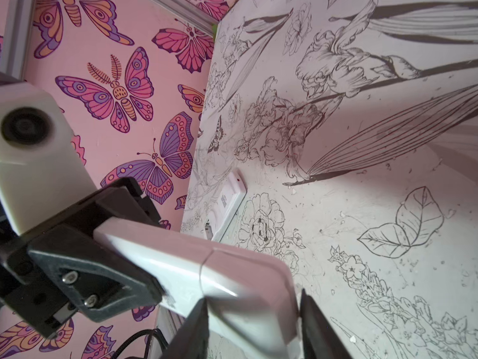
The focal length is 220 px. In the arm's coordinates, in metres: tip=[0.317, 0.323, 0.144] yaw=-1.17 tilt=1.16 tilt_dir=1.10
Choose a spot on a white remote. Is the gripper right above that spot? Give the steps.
White remote: at (179, 255)
Where the gripper would land: (252, 309)
Gap right in the picture ≈ -0.017 m
Gap up in the picture ≈ 0.021 m
Picture right, in the arm's axes = (cos(yaw), sin(yaw)) = (cos(-1.17), sin(-1.17)) = (0.390, -0.921)
Picture up, in the arm's axes = (-sin(yaw), cos(yaw)) = (0.921, 0.390)
Move = gap right · picture right + gap up · picture up = -0.017 · (0.390, -0.921) + 0.021 · (0.921, 0.390) = (0.013, 0.024) m
Target = tip + move = (0.317, 0.323) + (0.013, 0.024) = (0.330, 0.347) m
Length of the move = √(0.013² + 0.024²) = 0.027 m
Lined up (within 0.02 m)? 0.027 ≥ 0.02, so no
